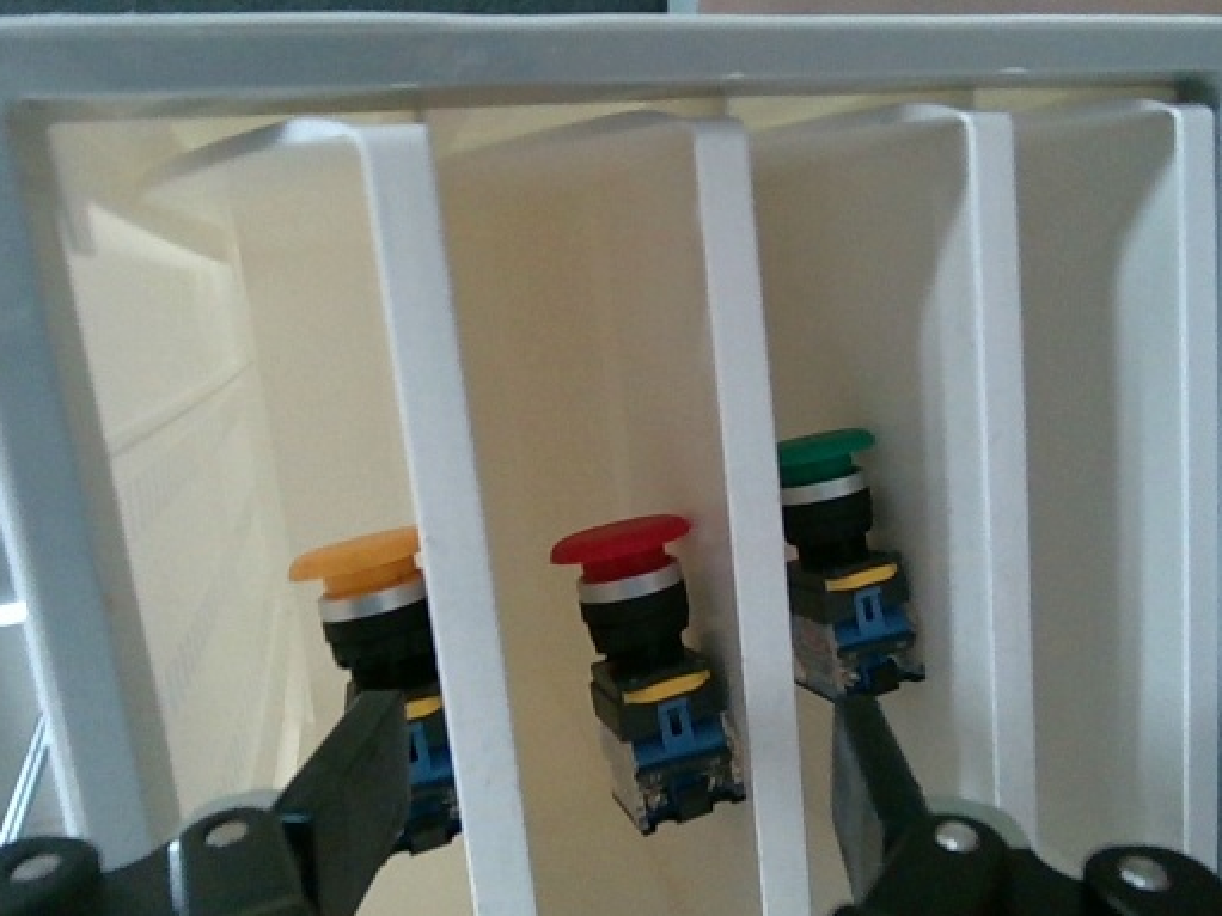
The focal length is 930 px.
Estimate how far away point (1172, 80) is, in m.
0.232
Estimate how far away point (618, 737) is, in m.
0.242
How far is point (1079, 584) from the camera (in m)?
0.290
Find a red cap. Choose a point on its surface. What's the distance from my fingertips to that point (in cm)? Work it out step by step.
Where the fingertips would meet: pixel (616, 762), depth ≈ 16.4 cm
Red cap: pixel (615, 551), depth ≈ 24.4 cm
Ahead = object depth - fingertip depth = 24.4 - 16.4 = 8.0 cm
Right of the fingertips ≈ -0.5 cm
Down from the fingertips ≈ -2.6 cm
Total distance = √(ahead² + right² + down²) = √(8.0² + (-0.5)² + (-2.6)²) = 8.4 cm
